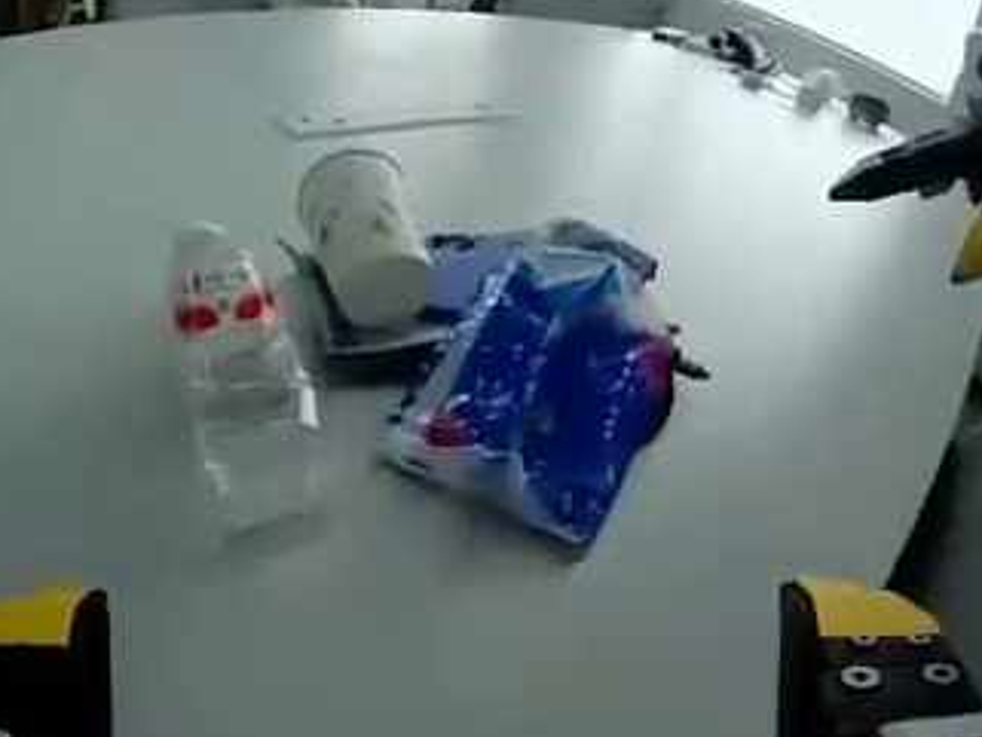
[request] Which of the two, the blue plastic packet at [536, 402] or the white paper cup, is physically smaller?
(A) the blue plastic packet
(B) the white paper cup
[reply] B
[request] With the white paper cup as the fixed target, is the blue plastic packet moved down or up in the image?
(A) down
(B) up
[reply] B
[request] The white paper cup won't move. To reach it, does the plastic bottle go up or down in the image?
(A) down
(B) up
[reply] B
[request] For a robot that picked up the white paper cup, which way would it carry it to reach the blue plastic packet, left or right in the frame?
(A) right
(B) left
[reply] A
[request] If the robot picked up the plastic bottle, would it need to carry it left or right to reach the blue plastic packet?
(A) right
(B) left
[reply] A
